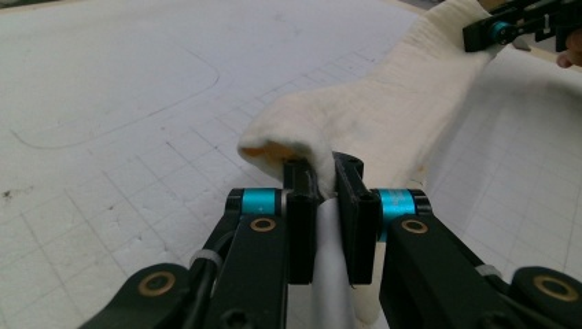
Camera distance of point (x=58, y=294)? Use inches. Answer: It's 4.7 in away.
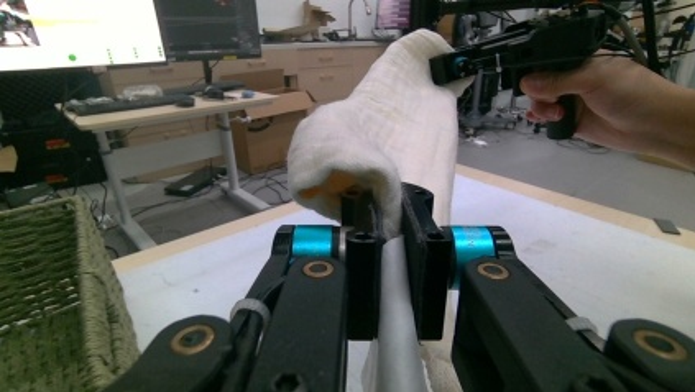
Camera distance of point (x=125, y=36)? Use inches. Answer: It's 56.7 in away.
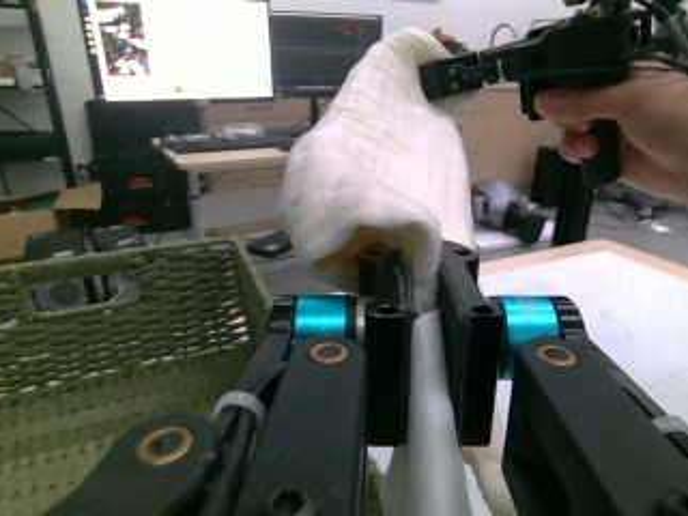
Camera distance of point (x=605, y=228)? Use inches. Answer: It's 112.4 in away.
